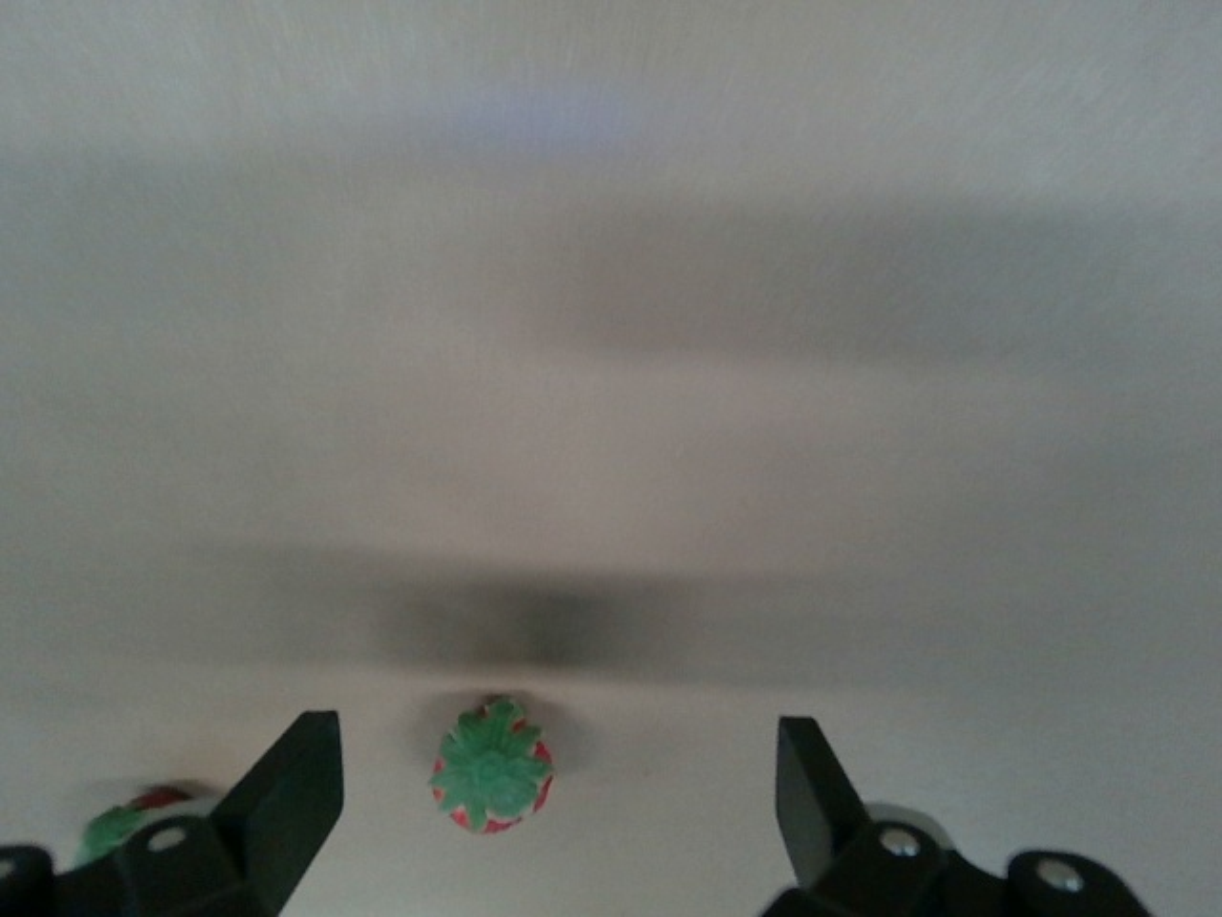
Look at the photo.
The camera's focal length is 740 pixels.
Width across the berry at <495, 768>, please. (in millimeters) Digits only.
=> 32
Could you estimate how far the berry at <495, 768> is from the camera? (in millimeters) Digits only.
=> 193
